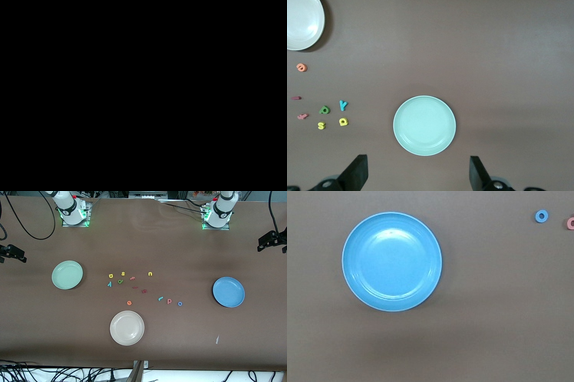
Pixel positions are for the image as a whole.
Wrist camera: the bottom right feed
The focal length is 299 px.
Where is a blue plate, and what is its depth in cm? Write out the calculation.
Position in the image: (392, 260)
Edge pixels: (391, 211), (391, 312)
Apparent size = 312 − 211 = 101 px
True size ≈ 19.8 cm
Distance from the camera = focal length × true size ÷ apparent size = 299 × 19.8 ÷ 101 = 58.6 cm
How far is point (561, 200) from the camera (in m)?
0.59
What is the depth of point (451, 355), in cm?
64.5
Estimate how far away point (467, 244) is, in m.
0.60
